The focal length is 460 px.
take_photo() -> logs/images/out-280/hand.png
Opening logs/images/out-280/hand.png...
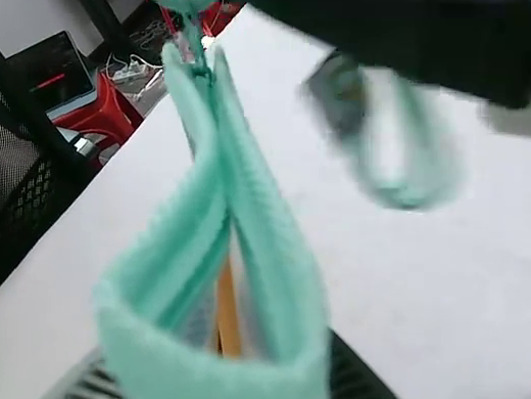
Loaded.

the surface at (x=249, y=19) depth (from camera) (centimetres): 50
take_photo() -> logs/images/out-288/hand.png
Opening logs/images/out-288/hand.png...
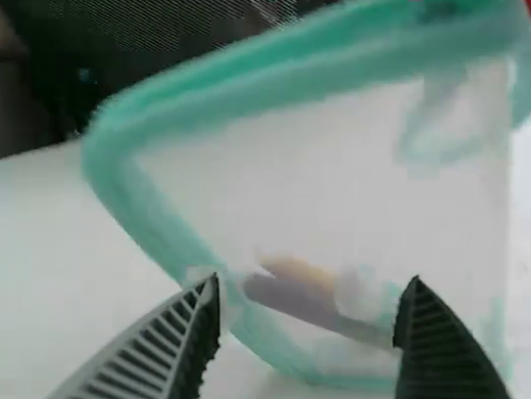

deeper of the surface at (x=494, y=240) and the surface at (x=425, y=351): surface at (x=494, y=240)
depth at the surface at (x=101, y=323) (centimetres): 30
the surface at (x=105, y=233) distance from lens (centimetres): 35
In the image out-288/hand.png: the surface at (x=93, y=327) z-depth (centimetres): 30
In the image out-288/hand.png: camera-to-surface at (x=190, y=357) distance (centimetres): 10
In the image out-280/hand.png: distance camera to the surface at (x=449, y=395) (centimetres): 28
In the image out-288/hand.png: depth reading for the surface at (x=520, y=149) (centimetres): 39
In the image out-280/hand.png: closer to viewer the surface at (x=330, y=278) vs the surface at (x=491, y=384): surface at (x=491, y=384)
